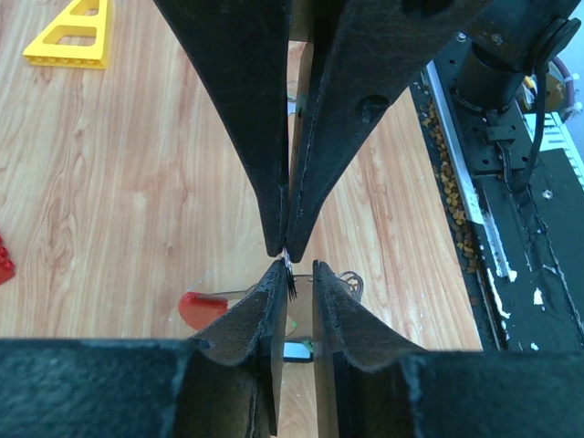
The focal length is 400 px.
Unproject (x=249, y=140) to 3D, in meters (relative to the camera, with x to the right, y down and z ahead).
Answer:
(-0.010, -0.020, 0.099)

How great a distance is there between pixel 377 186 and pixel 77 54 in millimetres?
381

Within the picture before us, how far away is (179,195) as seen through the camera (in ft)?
1.289

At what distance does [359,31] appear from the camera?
67 millimetres

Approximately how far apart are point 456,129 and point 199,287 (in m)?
0.309

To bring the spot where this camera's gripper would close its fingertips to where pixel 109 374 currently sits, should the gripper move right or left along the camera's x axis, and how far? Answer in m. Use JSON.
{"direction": "left", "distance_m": 0.018}

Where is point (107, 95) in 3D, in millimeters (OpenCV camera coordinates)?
(-212, -142, 458)

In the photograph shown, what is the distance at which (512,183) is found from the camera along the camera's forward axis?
0.378 m

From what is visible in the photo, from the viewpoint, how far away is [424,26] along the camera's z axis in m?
0.065

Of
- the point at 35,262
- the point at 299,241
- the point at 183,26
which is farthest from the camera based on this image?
the point at 35,262

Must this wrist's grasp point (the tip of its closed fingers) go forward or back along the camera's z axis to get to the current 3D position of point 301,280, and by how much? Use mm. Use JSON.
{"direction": "forward", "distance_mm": 198}

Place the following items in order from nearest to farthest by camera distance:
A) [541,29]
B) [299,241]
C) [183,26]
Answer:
[183,26], [299,241], [541,29]

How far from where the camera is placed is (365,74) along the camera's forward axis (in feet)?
0.258

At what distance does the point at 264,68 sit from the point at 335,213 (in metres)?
0.305

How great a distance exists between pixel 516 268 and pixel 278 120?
1.091 ft

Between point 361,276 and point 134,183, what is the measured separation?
0.796 ft

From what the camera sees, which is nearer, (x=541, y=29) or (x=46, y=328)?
(x=541, y=29)

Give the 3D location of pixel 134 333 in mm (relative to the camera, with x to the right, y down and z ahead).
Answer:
(-132, 97, 334)

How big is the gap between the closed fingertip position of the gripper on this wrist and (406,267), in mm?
226

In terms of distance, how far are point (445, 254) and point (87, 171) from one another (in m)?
0.364

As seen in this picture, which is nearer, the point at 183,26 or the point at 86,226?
the point at 183,26

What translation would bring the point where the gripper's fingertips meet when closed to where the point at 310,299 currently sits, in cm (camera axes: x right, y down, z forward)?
(1.3, 5.1, 19.1)

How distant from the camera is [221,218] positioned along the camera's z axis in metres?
0.380

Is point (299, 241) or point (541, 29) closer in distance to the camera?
point (299, 241)

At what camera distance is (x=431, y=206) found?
377 millimetres

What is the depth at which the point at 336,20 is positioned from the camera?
68 mm

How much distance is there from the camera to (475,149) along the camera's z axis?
398 mm
